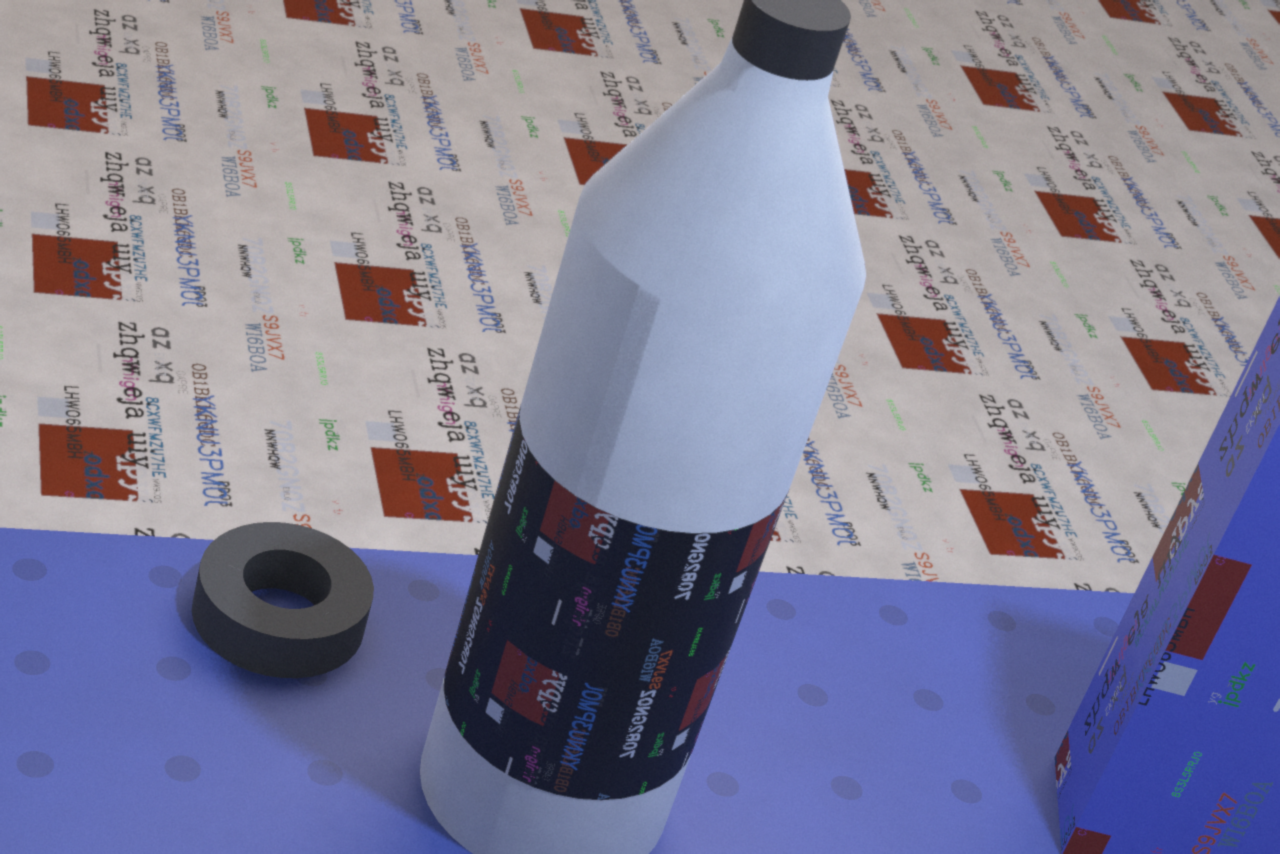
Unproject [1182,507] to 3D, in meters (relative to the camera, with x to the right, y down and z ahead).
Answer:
(0.190, 0.028, 0.873)

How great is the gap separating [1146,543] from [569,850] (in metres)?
1.951

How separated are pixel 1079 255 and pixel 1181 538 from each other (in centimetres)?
234.6

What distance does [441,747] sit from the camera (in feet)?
2.744

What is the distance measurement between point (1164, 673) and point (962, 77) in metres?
2.710

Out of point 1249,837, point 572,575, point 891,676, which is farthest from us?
point 891,676

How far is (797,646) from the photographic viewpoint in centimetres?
96.7

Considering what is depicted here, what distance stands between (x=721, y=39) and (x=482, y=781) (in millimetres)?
2659

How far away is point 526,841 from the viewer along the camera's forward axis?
825 millimetres

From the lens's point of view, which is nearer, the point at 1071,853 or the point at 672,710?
the point at 672,710

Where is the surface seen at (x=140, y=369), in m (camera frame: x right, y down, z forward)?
(-0.498, -0.057, 2.488)

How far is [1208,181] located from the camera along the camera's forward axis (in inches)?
134.95

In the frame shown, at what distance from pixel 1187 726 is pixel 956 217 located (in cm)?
233.5

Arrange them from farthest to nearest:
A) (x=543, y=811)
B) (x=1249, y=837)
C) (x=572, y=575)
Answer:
(x=1249, y=837), (x=543, y=811), (x=572, y=575)

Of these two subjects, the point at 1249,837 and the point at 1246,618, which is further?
the point at 1249,837

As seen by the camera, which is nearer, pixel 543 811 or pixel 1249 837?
pixel 543 811

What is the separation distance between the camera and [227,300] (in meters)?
2.620

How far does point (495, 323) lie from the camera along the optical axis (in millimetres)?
2712

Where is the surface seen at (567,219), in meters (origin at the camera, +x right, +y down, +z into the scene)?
(-0.085, -0.243, 2.922)

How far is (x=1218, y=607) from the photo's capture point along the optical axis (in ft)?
2.751

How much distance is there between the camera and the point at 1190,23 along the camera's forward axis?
3.846 m

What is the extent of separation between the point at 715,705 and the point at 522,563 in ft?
0.580

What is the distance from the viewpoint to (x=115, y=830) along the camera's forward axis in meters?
0.805
